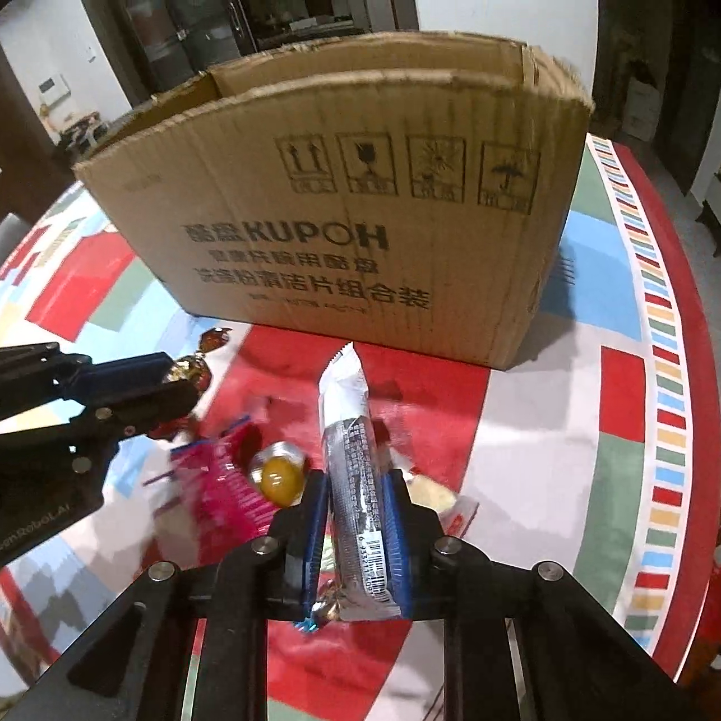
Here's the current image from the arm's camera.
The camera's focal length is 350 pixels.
The estimated distance from the cardboard box at <382, 188> to the white wrapper at <347, 436> is 86 millimetres.
The breadth of the white wrapper is about 17 millimetres.
The cardboard box at <382, 188> is at a depth of 98 millimetres.
